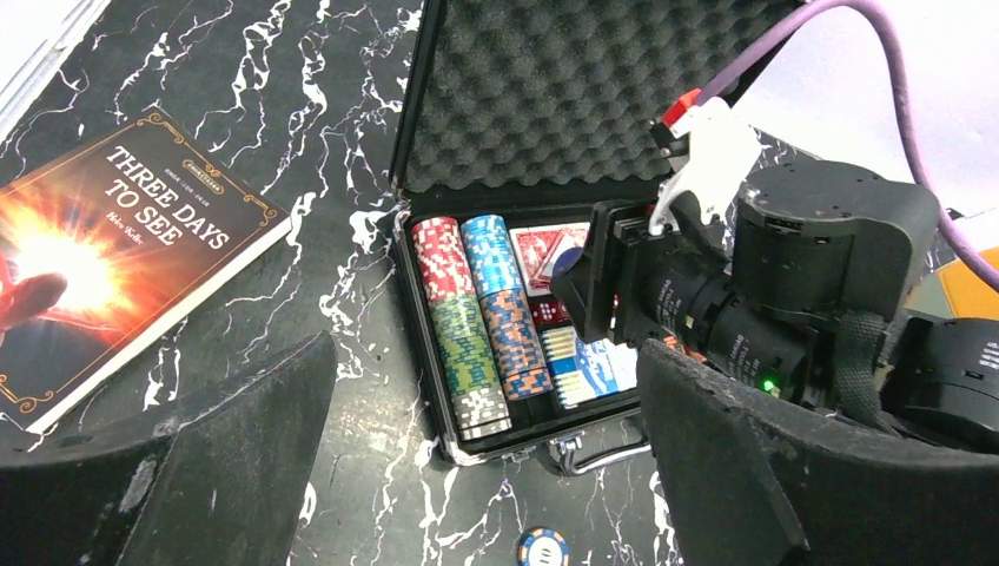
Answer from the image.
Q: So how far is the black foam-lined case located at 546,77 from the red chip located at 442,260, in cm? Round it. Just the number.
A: 16
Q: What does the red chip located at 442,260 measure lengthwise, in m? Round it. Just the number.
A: 0.06
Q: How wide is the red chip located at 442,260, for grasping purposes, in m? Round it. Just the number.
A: 0.04
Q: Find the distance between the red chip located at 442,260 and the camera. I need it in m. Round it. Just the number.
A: 0.40
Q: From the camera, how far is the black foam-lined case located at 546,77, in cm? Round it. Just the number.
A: 37
